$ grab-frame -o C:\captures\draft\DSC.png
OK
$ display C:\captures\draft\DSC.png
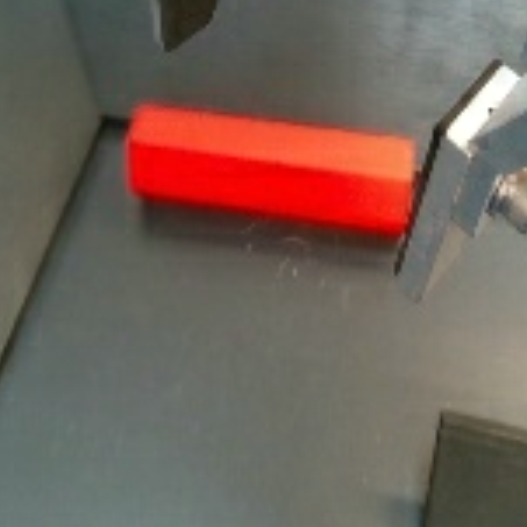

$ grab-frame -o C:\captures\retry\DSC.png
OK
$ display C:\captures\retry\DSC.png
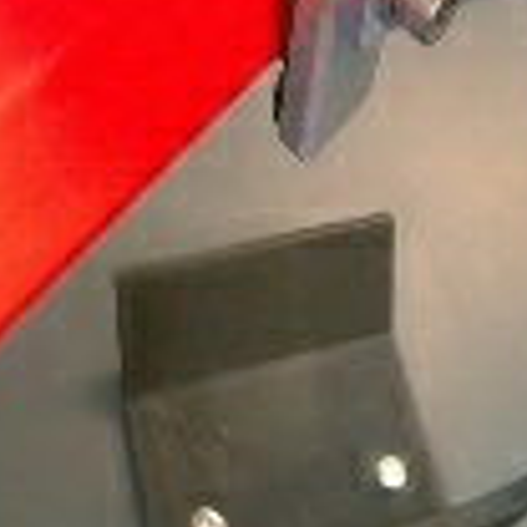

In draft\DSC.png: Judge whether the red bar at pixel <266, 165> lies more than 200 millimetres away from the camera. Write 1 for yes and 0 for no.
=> 1
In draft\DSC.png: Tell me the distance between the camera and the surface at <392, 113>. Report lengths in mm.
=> Around 306 millimetres.
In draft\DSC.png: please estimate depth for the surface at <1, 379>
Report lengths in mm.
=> Around 267 millimetres.
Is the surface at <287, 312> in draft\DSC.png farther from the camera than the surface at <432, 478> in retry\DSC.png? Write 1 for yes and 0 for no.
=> 0
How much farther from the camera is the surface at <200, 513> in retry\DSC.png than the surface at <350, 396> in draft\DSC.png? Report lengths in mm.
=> 45 millimetres.
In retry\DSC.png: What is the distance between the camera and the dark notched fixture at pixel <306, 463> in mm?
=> Around 325 millimetres.
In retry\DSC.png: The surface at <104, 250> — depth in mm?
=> Around 349 millimetres.
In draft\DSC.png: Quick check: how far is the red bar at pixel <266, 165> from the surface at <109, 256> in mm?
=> Around 94 millimetres.
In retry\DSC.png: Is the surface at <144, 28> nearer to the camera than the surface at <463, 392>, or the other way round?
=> The surface at <144, 28>.
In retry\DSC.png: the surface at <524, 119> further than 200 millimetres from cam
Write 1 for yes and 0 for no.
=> 1
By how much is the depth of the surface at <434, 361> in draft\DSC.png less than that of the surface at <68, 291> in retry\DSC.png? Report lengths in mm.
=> 69 millimetres.
